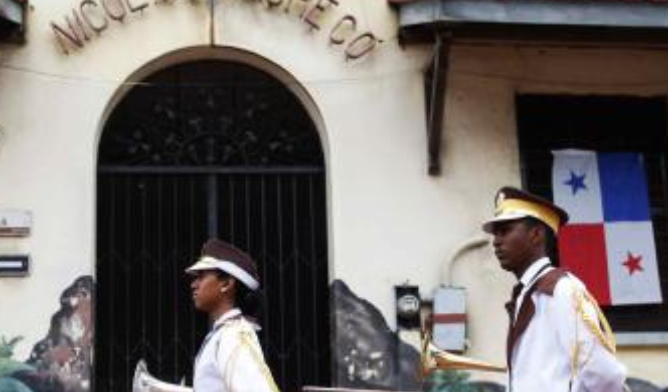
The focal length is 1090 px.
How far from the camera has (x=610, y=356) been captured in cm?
473

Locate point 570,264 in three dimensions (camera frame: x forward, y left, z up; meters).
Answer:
(10.09, -2.14, -0.63)

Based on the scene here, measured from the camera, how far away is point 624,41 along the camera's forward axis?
384 inches

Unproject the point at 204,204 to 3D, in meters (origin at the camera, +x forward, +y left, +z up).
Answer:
(9.83, 1.18, -0.07)

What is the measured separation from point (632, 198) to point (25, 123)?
220 inches

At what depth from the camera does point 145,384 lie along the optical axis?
19.3 feet

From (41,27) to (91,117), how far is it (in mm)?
943

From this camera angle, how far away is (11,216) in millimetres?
9186

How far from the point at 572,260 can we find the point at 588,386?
18.1ft

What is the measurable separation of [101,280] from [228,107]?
6.57ft

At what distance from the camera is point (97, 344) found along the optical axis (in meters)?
9.42

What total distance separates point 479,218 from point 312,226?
1498 mm

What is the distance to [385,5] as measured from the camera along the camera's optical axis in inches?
400

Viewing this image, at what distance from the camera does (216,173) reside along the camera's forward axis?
32.4ft

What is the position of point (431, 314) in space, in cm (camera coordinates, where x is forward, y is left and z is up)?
(950, -84, -104)

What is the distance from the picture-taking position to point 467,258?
9.74m

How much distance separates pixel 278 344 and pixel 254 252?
0.86 m

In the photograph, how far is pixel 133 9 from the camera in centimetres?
980
